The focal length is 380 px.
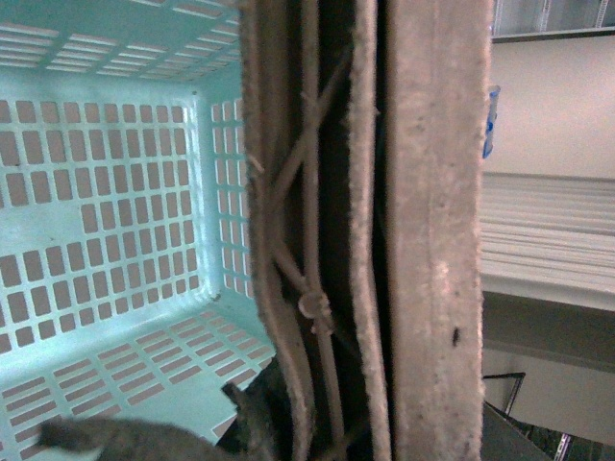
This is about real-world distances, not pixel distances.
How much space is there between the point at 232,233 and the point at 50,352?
166mm

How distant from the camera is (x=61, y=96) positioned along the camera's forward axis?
0.841 feet

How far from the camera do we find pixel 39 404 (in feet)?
0.83

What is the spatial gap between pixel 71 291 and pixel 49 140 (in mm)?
113

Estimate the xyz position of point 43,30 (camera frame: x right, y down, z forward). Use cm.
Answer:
(-13.2, -10.3, 19.0)

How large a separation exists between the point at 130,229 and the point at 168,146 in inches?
2.96

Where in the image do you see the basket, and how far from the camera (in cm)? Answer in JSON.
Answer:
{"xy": [107, 192], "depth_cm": 29.4}

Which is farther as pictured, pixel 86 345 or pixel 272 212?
pixel 86 345

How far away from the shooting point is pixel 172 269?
0.35 m

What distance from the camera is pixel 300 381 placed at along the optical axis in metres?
0.08

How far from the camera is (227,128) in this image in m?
0.32

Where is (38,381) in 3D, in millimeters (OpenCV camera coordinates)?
(-192, 104, 271)

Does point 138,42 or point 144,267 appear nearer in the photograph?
point 138,42

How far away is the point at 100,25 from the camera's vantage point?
0.19 metres

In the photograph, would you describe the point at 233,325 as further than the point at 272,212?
Yes

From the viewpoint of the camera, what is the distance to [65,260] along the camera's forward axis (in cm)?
28.4

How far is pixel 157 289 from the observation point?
13.44 inches

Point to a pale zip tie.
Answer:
[314,307]
